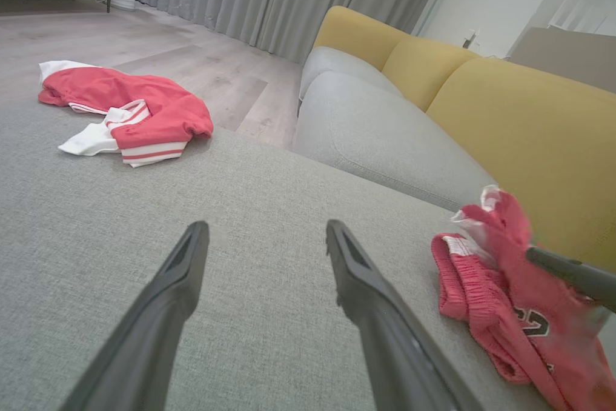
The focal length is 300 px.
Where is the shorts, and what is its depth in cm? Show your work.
Pixel: (514, 290)
Opposite edges: (486, 351), (572, 288)
Span in pixels = sqrt((572 - 486)**2 + (351 - 288)**2) = 107 px
Actual span ~ 7.8 cm
Depth = focal length * actual span / span in pixels = 300 * 7.8 / 107 = 21.9 cm
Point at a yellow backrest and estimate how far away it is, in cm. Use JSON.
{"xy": [544, 126], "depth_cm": 80.7}
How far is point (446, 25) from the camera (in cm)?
237.4
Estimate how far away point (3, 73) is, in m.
1.095
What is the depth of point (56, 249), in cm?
19.6
